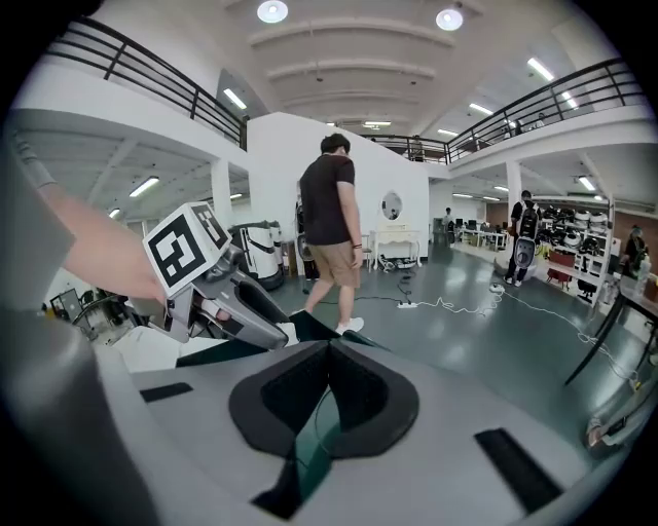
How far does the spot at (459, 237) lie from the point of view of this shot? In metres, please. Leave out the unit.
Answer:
6.08
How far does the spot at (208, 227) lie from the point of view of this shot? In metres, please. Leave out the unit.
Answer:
0.13
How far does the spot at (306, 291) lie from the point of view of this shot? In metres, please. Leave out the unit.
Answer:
2.19
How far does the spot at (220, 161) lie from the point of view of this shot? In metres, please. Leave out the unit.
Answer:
2.11
